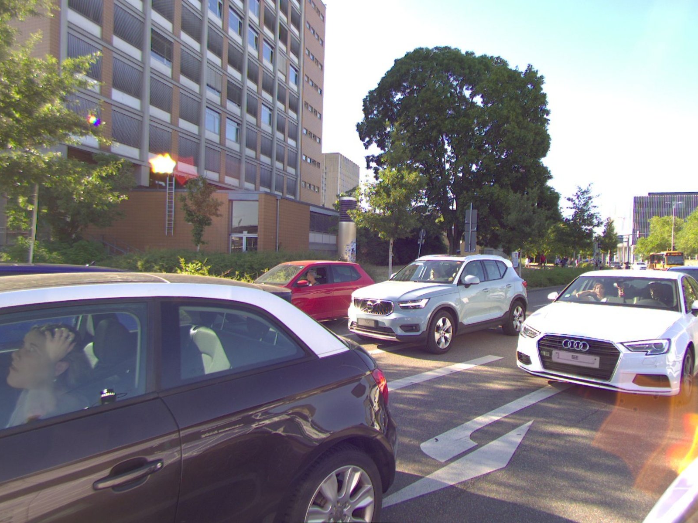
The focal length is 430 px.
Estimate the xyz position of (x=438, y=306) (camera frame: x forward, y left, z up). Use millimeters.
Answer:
(6950, -1442, -688)

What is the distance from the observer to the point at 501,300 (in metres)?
8.45

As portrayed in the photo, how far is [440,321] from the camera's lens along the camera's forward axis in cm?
699

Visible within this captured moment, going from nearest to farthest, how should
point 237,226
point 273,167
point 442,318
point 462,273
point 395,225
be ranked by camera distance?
point 442,318 < point 462,273 < point 395,225 < point 237,226 < point 273,167

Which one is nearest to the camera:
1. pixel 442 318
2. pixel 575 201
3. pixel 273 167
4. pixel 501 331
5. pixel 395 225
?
pixel 442 318

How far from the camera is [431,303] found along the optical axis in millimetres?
6936

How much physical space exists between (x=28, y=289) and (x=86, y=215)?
26276 millimetres

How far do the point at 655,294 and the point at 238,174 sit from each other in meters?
43.7

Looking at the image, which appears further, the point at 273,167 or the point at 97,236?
the point at 273,167

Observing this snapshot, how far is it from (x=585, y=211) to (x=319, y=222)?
66.2 ft

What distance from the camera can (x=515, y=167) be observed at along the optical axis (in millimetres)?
34269

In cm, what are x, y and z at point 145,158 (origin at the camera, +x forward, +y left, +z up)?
(3306, 1558, 756)

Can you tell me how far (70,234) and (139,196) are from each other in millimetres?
4884

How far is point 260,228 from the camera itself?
1073 inches

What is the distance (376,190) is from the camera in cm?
1559

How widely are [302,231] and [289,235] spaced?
1895 mm

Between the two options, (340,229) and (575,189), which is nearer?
(340,229)

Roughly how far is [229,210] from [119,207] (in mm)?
8060

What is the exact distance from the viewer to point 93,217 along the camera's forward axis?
997 inches

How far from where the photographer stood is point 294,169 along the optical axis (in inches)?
2304

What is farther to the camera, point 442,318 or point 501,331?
point 501,331

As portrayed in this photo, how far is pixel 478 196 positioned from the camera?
31766 millimetres

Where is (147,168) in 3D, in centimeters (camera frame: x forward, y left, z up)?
(3352, 1560, 696)
